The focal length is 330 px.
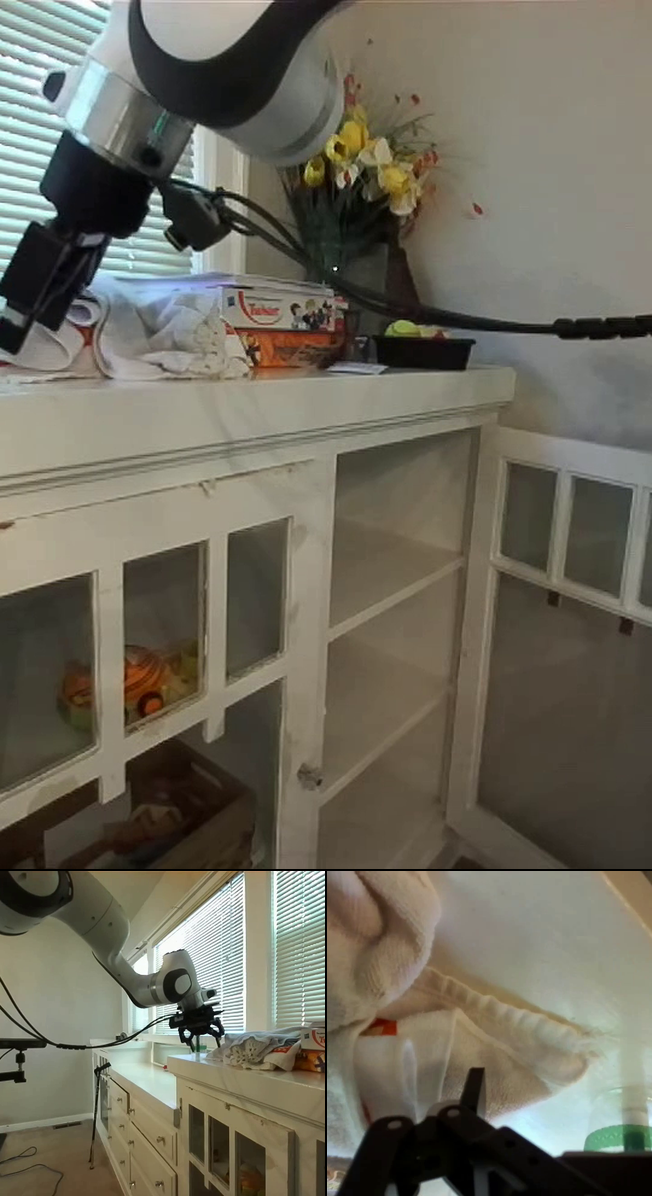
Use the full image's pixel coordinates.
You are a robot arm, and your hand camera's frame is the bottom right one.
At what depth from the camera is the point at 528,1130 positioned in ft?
0.939

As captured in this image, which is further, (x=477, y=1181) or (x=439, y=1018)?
(x=439, y=1018)

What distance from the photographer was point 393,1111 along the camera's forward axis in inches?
5.98

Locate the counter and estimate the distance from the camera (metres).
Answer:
[516,930], 0.149 metres

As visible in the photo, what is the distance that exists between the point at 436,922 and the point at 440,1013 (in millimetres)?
47

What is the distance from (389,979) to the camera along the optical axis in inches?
5.62

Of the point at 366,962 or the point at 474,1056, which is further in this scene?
the point at 474,1056

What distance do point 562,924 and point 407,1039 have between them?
8.6 centimetres

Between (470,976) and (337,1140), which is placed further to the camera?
(470,976)

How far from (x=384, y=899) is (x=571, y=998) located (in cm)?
9.8

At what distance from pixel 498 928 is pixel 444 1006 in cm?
5.4

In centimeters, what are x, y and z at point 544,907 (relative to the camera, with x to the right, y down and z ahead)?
(2.3, -5.3, 13.8)

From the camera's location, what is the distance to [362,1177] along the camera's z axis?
88 mm

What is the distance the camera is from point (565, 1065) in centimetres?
20.3

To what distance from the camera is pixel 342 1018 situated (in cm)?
13.1

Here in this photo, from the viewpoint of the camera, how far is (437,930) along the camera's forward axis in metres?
0.160

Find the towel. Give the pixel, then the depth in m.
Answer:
[327,988], 0.131 m

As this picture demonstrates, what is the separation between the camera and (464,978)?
0.179 meters

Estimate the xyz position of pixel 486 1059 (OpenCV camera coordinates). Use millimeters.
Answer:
(-1, 15, 188)
